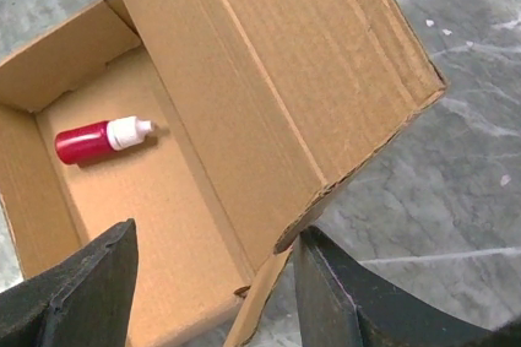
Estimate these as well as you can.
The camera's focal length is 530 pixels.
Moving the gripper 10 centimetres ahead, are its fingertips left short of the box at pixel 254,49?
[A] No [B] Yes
A
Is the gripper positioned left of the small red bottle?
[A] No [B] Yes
A
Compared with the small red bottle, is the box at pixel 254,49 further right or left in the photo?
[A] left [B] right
B
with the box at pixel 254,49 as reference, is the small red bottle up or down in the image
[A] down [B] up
A
